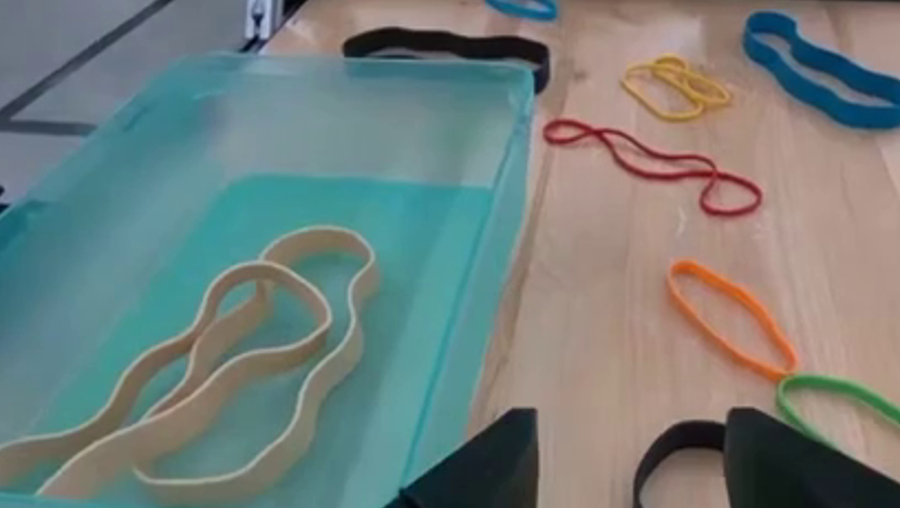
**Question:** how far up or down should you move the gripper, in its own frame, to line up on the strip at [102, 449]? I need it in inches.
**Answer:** It's 2.9 in down.

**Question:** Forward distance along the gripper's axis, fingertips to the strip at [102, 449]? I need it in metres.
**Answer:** Looks like 0.115 m.

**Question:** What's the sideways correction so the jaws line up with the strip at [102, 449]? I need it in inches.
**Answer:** It's 6.6 in to the left.

